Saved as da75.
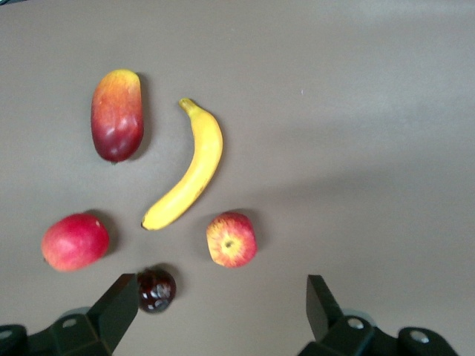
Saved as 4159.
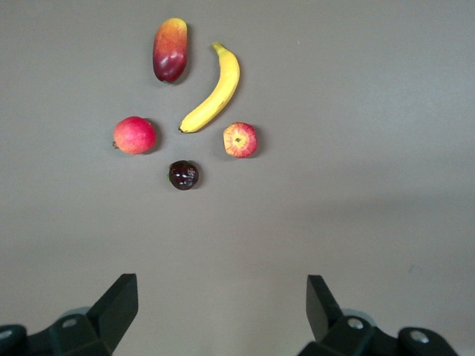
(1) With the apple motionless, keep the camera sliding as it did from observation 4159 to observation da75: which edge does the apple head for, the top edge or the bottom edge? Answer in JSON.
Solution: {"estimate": "the bottom edge"}
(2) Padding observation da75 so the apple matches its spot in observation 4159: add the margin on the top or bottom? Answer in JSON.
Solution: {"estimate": "bottom"}
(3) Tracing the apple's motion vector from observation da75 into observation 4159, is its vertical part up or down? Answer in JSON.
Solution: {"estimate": "up"}
